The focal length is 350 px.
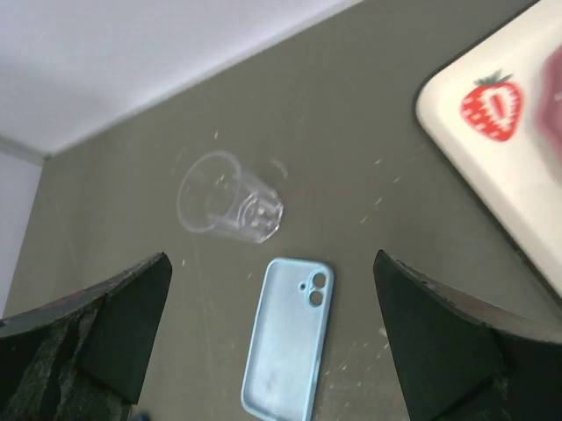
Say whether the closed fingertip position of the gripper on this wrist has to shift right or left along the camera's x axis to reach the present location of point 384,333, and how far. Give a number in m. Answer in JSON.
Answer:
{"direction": "right", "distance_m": 0.093}

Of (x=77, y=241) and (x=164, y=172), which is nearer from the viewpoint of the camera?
(x=164, y=172)

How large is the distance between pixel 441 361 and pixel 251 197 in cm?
26.9

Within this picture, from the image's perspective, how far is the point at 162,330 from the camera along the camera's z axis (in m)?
0.439

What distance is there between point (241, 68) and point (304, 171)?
22.7cm

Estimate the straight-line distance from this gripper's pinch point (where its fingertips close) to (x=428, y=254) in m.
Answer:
0.197

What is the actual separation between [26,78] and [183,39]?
1.029 feet

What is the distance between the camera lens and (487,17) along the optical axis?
0.332m

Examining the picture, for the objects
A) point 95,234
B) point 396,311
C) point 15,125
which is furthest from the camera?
point 15,125

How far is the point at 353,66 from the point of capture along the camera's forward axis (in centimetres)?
40.4

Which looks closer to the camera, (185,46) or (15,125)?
(185,46)

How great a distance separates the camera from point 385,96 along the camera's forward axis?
0.367m

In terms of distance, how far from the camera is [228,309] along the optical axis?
394 mm

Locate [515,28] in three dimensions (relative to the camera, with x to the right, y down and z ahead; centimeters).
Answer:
(21.2, -16.7, 30.6)

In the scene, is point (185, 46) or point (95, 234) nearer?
point (185, 46)

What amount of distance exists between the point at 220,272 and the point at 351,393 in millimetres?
199

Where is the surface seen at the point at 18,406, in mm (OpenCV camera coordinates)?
(-49, 37, 64)

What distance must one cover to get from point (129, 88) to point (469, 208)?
59.8cm

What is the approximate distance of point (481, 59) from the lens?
315mm

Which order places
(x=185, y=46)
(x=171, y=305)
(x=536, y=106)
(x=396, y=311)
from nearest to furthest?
(x=396, y=311) < (x=536, y=106) < (x=171, y=305) < (x=185, y=46)

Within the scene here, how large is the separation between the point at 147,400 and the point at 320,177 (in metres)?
0.341

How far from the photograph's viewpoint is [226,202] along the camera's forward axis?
1.281 ft

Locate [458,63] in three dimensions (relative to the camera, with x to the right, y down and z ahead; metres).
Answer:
(0.169, -0.142, 0.323)

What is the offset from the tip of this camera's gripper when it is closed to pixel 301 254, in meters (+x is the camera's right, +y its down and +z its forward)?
(0.026, 0.023, 0.215)

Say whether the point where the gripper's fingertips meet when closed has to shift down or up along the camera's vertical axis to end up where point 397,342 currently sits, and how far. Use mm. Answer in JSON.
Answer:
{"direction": "down", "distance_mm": 26}

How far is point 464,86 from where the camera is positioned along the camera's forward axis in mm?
316

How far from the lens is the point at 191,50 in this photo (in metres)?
0.547
